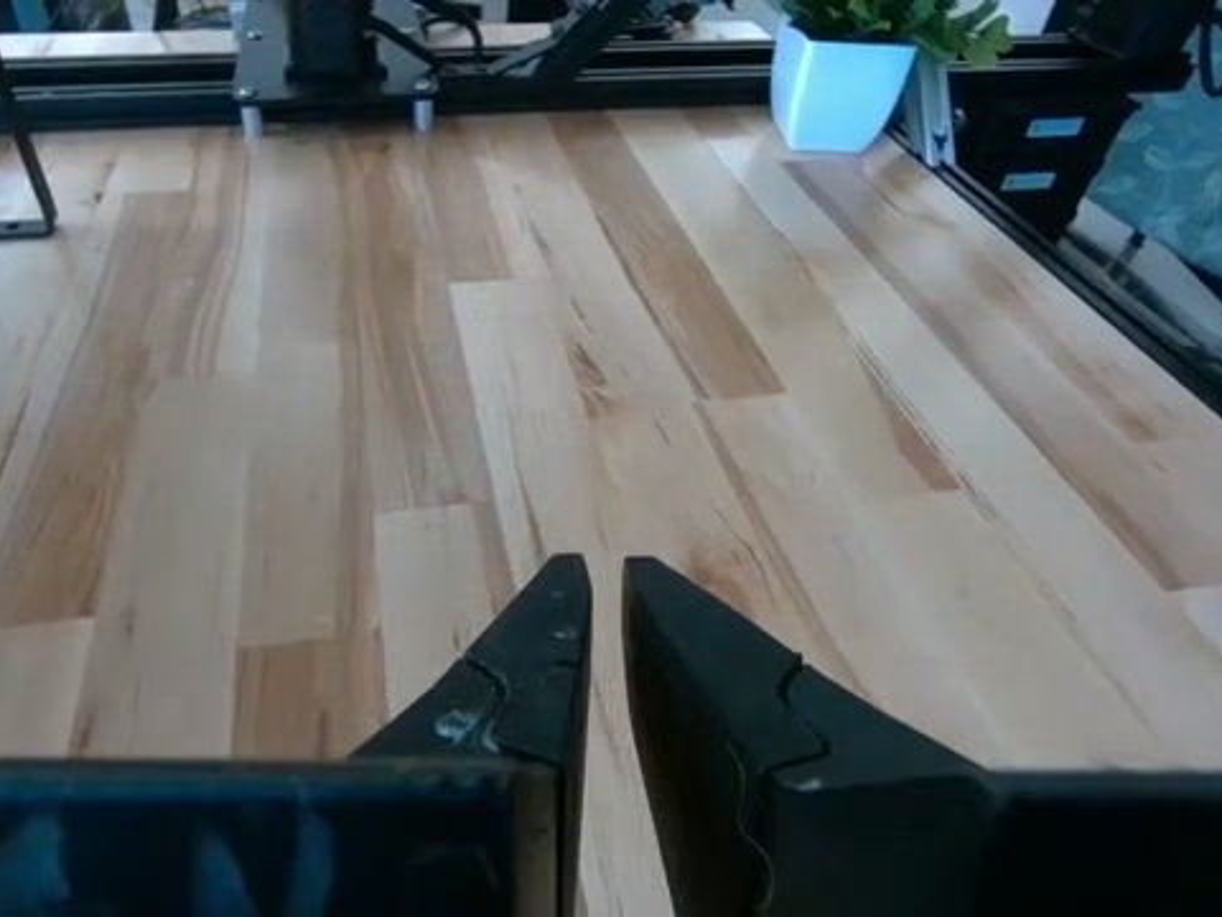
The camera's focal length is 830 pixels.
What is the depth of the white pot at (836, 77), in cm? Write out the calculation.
Actual size ≈ 7.5 cm
Edge pixels: (771, 83), (894, 104)
Size in pixels = √((894 - 771)² + (104 - 83)²) = 125 px
Distance = focal length × actual size / size in pixels = 830 × 7.5 / 125 = 49.8 cm
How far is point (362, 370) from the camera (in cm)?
35.0
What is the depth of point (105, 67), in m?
0.528
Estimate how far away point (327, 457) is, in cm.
31.2
